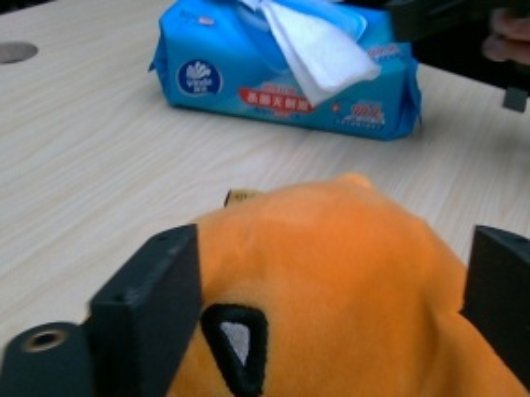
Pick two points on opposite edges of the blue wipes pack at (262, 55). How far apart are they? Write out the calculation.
Physical size ~ 18.8 cm
Edges: (161, 39), (416, 80)
Apparent size = sqrt((416 - 161)**2 + (80 - 39)**2) = 258 px
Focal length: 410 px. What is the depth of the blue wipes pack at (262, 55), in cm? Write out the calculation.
Distance = focal length * physical size / apparent size = 410 * 18.8 / 258 = 29.9 cm
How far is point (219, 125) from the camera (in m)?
0.322
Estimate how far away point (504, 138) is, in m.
0.347
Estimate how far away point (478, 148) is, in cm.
33.3
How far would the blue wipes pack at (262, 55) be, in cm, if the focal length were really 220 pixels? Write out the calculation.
Distance = focal length * physical size / apparent size = 220 * 18.8 / 258 = 16.0 cm
